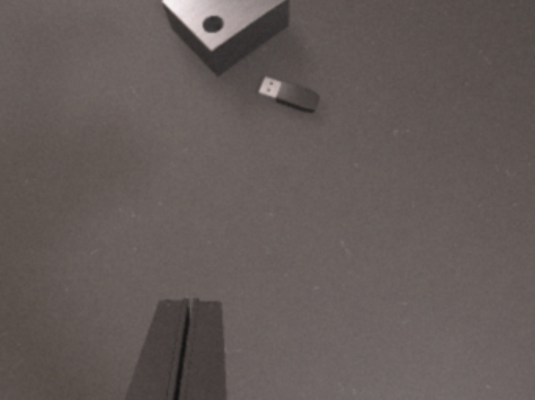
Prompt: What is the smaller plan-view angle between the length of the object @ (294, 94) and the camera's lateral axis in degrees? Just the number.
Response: 21

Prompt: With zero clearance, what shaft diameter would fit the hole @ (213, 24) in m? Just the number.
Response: 0.014

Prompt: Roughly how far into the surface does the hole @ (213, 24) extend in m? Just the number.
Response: 0.017

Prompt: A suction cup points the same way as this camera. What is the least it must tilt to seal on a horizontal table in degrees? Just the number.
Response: 13

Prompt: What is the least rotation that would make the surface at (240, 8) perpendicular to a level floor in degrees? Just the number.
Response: 90

